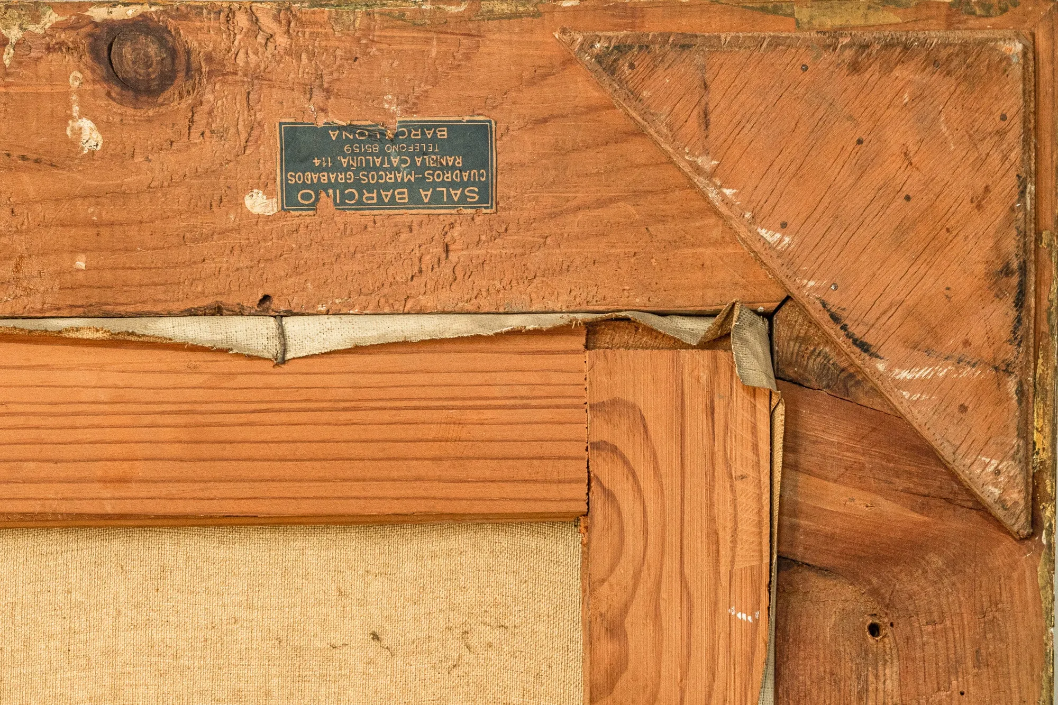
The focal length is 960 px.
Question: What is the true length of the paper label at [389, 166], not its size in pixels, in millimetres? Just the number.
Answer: 43

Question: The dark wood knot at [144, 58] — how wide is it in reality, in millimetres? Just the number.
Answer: 14

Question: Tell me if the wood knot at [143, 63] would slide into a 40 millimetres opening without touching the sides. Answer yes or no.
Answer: yes

